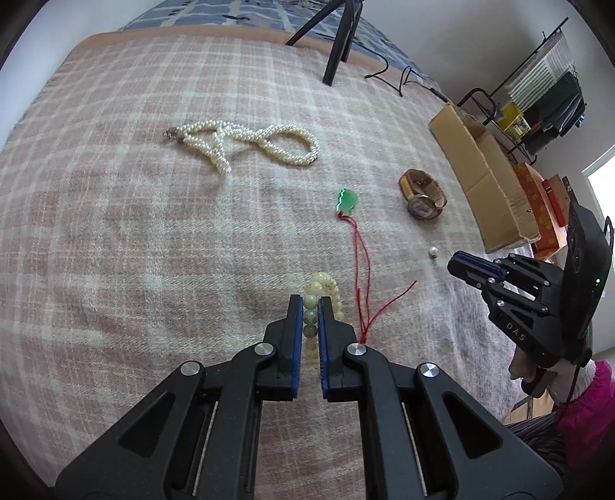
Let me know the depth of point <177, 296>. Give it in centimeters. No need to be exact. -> Along the camera's viewing axis, point <177, 296> is 13 cm out.
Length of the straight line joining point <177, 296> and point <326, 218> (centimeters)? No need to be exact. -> The estimated distance from point <326, 218> to point <177, 296> is 13 cm.
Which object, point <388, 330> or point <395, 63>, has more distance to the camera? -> Comparing point <395, 63> and point <388, 330>, the more distant object is point <395, 63>.
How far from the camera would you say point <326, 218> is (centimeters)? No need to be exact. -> Point <326, 218> lies at roughly 19 cm from the camera.
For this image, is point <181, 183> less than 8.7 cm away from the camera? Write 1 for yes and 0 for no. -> 0
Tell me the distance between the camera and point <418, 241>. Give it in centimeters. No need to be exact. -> The distance between the lens and point <418, 241> is 22 cm.
